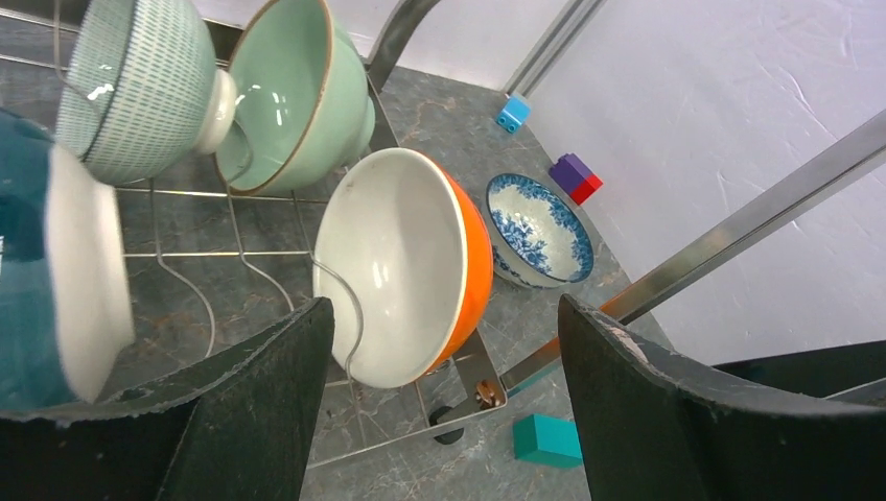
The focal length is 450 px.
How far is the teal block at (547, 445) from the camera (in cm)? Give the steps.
Actual span ≈ 3.4 cm
Endpoints: (544, 465), (552, 417)
Span in pixels = √((552 − 544)² + (465 − 417)²) = 49 px
Distance = focal length × actual span / span in pixels = 450 × 3.4 / 49 = 31.2 cm
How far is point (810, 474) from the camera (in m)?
0.050
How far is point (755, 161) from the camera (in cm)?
47.1
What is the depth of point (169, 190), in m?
0.290
